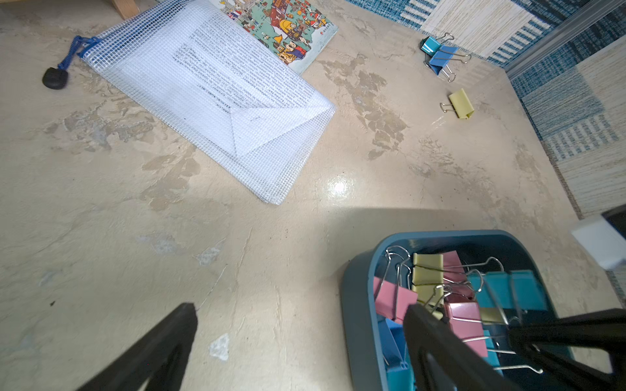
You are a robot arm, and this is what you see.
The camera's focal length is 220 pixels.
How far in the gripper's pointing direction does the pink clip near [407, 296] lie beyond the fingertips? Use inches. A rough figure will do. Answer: About 3 inches, forward only.
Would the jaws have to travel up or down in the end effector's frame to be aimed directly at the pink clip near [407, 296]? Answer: Shift down.
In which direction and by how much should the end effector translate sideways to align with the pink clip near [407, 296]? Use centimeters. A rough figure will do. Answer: That's 10 centimeters to the right.
